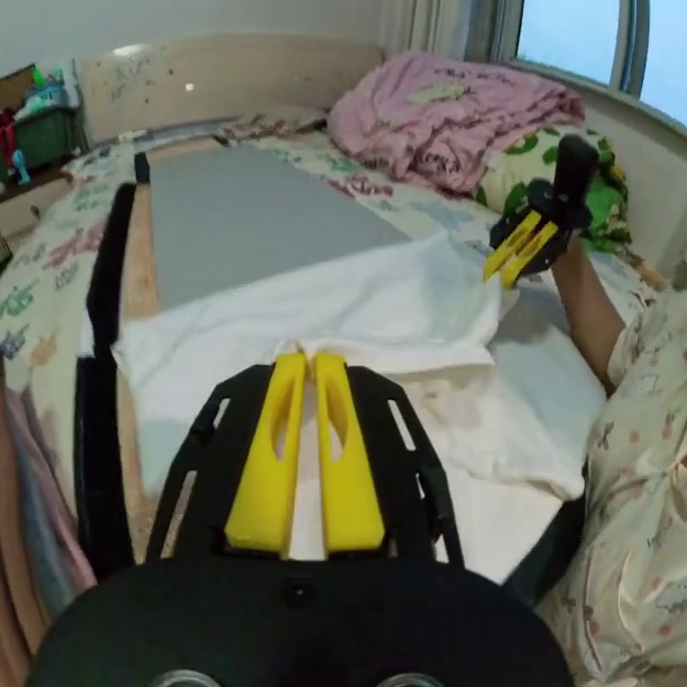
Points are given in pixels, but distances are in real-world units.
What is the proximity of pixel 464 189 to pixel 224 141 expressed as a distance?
1.464 metres

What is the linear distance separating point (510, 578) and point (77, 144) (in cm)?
318.3

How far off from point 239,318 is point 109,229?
620mm

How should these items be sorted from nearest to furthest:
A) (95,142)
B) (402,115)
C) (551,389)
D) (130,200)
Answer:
1. (551,389)
2. (130,200)
3. (402,115)
4. (95,142)

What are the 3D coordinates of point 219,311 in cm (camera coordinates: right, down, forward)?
(-19.6, -5.2, 46.3)

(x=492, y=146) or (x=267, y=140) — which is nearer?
(x=492, y=146)

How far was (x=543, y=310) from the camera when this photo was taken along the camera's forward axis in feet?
2.084

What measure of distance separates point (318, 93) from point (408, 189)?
2.041 metres

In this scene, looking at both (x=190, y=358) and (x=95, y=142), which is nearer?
(x=190, y=358)

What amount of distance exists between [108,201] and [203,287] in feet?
2.915

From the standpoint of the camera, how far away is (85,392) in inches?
13.93

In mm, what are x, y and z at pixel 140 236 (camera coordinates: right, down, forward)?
(-536, -292, 685)

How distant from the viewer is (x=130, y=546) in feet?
0.789

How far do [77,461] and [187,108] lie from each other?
2764mm

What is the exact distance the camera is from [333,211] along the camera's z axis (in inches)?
32.06

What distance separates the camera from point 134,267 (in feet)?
1.907

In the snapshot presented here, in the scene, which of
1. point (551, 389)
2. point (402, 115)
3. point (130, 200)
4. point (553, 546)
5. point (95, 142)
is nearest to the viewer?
point (553, 546)

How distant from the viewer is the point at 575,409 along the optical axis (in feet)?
1.421

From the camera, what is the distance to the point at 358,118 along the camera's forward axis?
54.73 inches

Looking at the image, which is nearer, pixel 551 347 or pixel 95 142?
pixel 551 347

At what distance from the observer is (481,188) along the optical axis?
1122mm

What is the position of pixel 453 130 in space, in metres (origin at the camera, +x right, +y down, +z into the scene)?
(0.484, -0.888, 1.091)

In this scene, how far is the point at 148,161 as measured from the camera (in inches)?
52.38
